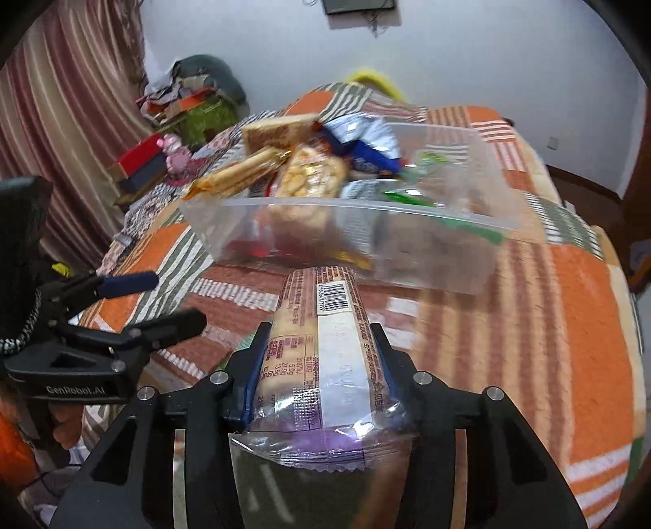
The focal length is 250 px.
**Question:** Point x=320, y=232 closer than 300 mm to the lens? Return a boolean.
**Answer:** true

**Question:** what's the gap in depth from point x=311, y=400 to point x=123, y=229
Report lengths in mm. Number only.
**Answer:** 704

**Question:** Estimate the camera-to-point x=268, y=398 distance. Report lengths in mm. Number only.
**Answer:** 75

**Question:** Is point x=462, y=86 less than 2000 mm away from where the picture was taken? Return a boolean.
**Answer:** true

